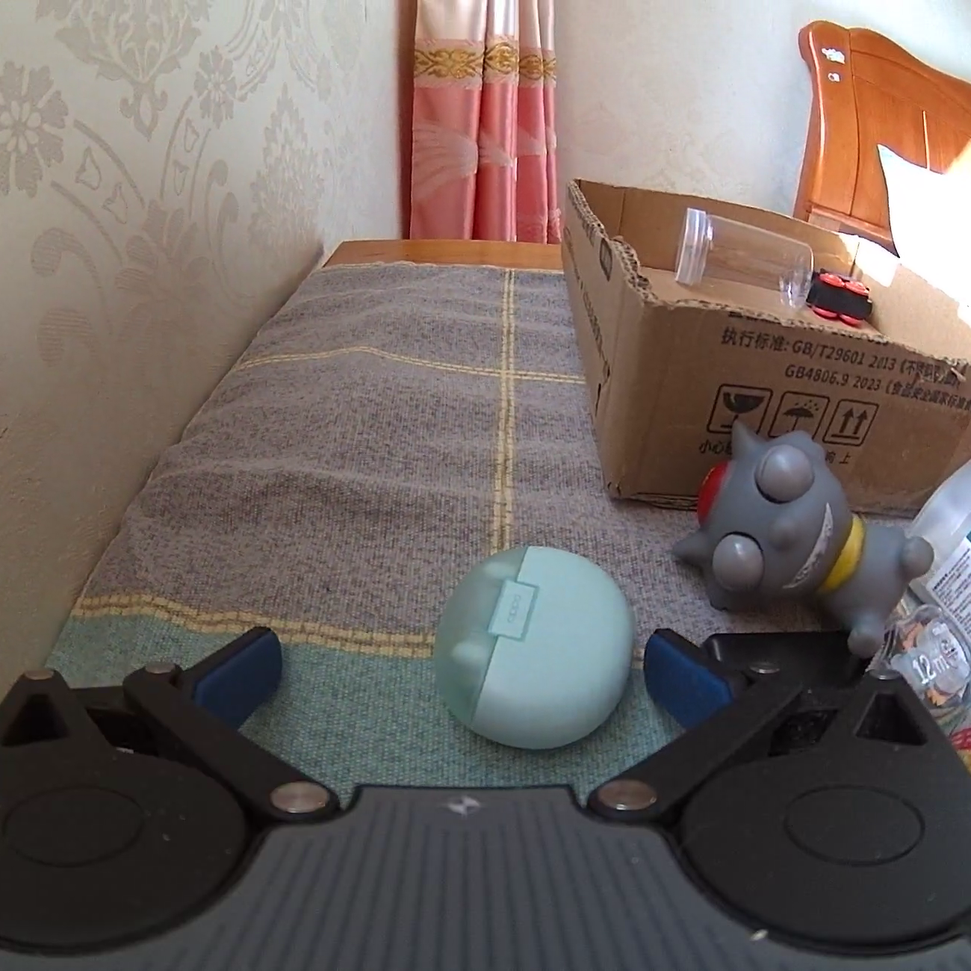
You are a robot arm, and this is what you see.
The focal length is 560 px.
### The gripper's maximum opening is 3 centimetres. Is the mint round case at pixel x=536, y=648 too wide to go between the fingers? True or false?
True

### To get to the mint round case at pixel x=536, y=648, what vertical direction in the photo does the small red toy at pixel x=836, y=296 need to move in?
Down

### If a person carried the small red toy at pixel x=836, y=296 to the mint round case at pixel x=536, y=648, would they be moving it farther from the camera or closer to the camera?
Closer

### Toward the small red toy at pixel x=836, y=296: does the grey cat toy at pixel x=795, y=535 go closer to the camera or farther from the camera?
Farther

